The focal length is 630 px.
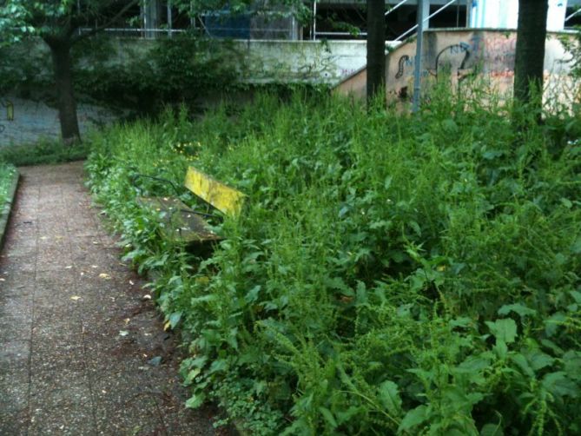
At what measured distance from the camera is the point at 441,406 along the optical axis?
87.7 inches

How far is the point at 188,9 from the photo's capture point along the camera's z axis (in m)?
14.0

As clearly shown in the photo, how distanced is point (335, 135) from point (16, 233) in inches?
154

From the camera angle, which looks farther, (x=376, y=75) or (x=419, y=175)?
(x=376, y=75)

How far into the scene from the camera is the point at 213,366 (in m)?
3.59

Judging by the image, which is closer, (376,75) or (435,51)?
(376,75)

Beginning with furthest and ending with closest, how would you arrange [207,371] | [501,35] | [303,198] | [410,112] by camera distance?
[501,35] > [410,112] > [303,198] > [207,371]

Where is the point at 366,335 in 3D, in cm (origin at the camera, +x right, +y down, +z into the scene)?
(35, 53, 286)

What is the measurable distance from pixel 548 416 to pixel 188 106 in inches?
694

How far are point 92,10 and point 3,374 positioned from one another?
12069 mm

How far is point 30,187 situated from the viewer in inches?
434

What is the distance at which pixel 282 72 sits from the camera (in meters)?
19.1

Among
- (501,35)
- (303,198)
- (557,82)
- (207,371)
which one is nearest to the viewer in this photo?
(207,371)

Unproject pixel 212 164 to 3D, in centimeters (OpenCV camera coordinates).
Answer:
(-87, -59, 702)

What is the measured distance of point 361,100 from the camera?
832 centimetres

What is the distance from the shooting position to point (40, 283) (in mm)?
5598

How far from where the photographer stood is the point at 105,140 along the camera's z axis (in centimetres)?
1154

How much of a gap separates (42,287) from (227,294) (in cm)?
246

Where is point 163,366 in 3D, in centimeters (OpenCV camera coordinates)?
(-81, 95, 405)

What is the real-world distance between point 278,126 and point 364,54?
12.6m

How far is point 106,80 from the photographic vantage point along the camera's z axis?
60.3 ft

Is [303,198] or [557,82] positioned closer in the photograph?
[303,198]

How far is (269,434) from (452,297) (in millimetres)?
1123
